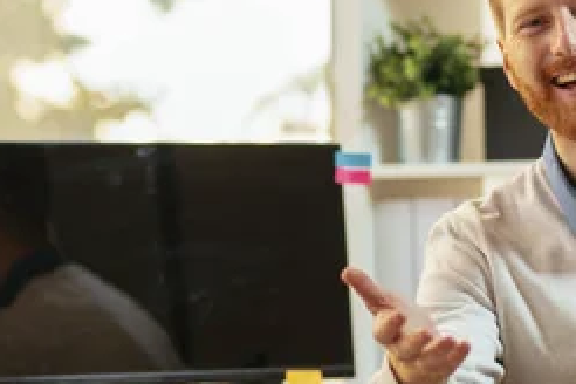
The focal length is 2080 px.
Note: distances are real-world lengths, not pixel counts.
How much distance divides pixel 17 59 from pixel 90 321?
2.97 feet

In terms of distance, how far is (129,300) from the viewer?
3034mm

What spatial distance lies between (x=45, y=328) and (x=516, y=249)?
30.9 inches

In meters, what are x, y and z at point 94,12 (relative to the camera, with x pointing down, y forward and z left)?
(-0.34, 3.94, 0.36)

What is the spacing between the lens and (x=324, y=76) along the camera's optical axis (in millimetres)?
4381

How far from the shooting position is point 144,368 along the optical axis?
302cm

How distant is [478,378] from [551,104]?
1.13ft

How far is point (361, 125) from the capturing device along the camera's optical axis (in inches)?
158

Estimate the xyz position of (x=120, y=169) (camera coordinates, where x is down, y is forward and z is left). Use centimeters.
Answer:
(-3, 306, 24)

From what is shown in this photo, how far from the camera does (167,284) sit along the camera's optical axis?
307 centimetres

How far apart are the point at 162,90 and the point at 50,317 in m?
1.17

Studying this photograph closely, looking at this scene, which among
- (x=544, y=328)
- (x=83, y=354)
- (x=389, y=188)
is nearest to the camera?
(x=544, y=328)

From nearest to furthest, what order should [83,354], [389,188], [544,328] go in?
[544,328] < [83,354] < [389,188]

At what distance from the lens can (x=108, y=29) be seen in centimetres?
397

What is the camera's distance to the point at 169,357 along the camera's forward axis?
305 centimetres

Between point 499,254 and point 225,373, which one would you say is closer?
point 499,254

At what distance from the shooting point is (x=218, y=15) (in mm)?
4199

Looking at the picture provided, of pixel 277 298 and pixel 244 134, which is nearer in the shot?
pixel 277 298

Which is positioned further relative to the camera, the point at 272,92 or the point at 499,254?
the point at 272,92

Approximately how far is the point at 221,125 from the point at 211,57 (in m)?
0.14

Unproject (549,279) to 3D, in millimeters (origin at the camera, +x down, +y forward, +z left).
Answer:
(105, 2462, -311)

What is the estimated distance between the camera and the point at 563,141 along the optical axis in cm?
250

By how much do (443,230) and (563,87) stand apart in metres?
0.25
